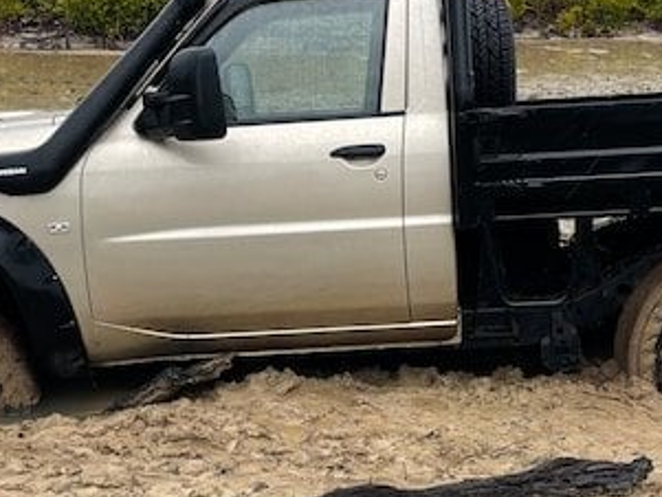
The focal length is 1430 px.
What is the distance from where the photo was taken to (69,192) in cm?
566

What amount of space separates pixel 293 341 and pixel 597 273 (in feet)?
4.34

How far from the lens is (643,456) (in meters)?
5.18

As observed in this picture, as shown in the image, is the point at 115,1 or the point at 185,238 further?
the point at 115,1

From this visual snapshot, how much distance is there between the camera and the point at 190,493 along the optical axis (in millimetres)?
4954

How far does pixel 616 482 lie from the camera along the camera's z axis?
4876mm

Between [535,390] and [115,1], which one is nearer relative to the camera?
[535,390]

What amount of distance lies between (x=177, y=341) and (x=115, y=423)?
44cm

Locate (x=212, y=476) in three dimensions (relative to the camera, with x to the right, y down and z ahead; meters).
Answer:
(-0.42, 0.81, 5.13)

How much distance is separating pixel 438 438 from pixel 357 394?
61 centimetres

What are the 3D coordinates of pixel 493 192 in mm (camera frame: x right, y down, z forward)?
(649, -224, 5675)

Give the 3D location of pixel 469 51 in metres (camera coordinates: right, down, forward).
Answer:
(0.56, -0.79, 5.69)

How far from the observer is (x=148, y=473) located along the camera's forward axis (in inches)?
203

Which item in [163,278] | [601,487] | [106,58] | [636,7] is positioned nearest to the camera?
[601,487]

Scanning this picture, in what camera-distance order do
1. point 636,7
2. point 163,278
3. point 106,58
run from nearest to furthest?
1. point 163,278
2. point 106,58
3. point 636,7

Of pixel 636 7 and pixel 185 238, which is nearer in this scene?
pixel 185 238

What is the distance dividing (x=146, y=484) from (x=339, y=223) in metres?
1.29

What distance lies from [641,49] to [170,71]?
2223 cm

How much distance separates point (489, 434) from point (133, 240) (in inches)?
62.4

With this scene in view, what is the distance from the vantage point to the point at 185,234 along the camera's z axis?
5.65 m

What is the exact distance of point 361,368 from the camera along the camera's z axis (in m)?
6.40

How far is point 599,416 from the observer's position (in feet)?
18.6

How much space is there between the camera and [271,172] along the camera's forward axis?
5.59 metres
